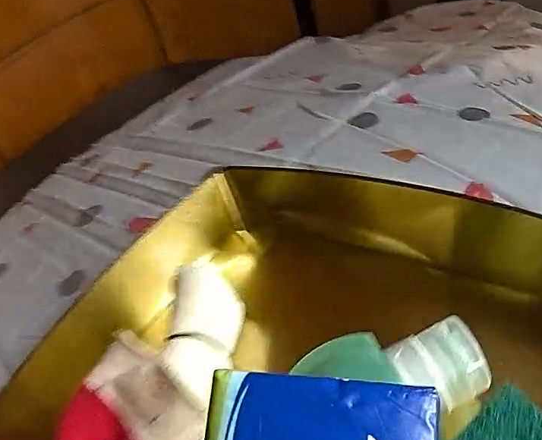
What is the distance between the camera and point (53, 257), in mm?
398 mm
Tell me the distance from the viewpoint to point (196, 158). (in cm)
45.2 cm
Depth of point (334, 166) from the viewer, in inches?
14.5 in
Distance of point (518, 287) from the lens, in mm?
223 mm
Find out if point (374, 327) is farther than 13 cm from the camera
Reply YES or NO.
YES
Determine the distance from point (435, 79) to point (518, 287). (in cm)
30.3 cm
